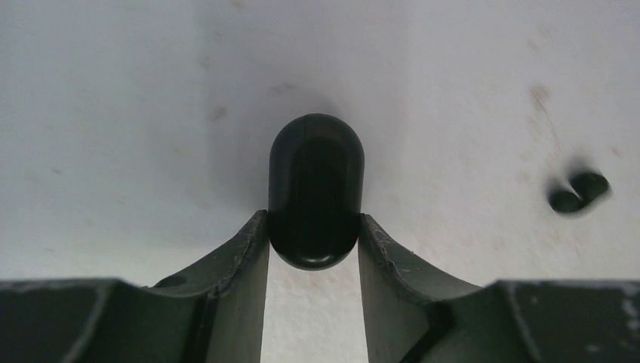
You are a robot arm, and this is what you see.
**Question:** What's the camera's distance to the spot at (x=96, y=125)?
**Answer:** Roughly 5.4 inches from the viewpoint.

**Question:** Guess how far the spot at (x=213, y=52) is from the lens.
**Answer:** Estimated at 5.4 inches.

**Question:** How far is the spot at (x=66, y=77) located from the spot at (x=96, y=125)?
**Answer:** approx 0.8 inches

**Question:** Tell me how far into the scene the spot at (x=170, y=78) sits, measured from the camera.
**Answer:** The spot at (x=170, y=78) sits about 5.4 inches away.

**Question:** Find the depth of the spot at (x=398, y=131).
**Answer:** Looks like 6.0 inches.

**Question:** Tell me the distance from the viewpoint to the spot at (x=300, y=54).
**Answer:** Close to 5.5 inches.

